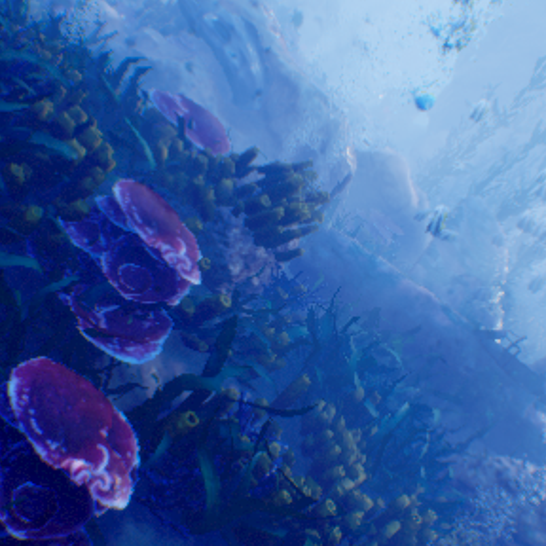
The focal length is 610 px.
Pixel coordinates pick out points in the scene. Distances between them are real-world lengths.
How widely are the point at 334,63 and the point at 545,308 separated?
79.7 feet

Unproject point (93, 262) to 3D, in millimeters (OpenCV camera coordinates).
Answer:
(-1389, -68, 4990)

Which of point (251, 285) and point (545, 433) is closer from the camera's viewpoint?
point (251, 285)

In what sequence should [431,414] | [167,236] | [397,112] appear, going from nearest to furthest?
1. [167,236]
2. [431,414]
3. [397,112]

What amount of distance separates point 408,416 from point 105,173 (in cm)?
434

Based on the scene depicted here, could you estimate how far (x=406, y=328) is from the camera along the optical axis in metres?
9.73

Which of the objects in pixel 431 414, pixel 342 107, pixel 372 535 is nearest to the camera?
pixel 372 535

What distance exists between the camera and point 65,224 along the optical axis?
15.9 feet

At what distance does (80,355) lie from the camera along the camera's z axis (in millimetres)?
4625

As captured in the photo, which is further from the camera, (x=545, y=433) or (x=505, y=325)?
(x=505, y=325)

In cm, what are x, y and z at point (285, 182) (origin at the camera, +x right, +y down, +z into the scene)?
(18, -100, 693)

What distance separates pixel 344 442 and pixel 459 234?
9277 millimetres

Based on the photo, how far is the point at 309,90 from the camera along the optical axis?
13058 millimetres

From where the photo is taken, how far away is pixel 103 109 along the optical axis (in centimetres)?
683

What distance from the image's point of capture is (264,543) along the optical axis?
4.84 metres

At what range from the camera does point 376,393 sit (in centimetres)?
724

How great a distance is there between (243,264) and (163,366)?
5.78ft

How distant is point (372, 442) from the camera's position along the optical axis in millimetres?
6614

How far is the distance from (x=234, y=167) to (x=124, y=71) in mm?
1672

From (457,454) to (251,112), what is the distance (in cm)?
847

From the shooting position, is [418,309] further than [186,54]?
No

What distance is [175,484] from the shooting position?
443 cm

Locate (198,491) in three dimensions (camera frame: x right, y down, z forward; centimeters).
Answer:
(-58, 180, 497)
